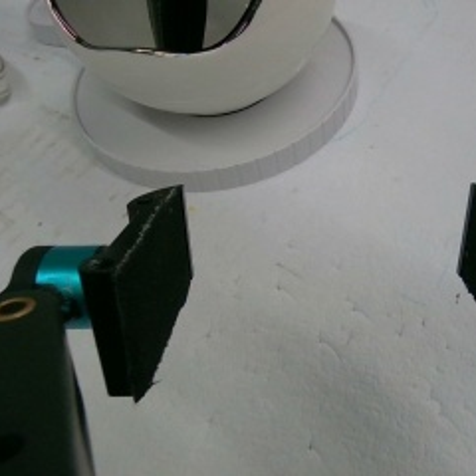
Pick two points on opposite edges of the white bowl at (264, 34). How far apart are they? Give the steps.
Physical span ≈ 10.1 cm
Edge pixels: (78, 57), (308, 57)
Apparent span = 308 − 78 = 230 px
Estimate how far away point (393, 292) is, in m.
0.181
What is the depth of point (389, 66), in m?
0.261
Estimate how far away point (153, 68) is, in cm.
17.3
